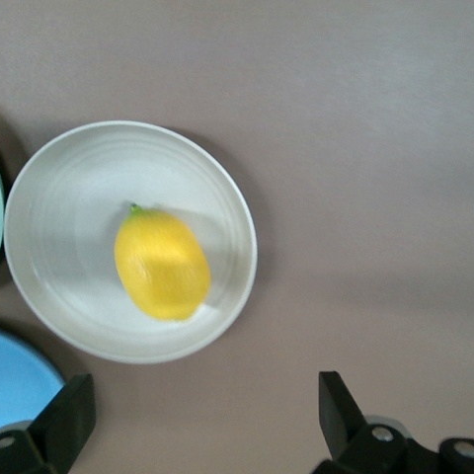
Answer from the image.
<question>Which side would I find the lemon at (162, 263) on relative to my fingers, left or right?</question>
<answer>left</answer>
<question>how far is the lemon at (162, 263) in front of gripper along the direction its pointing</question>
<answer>about 3.8 inches</answer>
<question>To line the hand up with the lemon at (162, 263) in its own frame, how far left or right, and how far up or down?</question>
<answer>left: 1.4 inches; up: 1.3 inches</answer>
